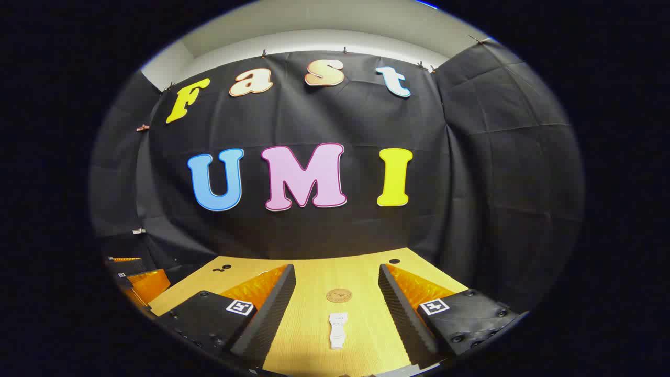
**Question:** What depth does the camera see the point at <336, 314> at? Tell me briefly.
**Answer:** About 380 mm.

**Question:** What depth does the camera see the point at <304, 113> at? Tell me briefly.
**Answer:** About 664 mm.

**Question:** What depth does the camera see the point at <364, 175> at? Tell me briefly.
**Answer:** About 753 mm.

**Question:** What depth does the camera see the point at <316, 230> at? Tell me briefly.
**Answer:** About 770 mm.

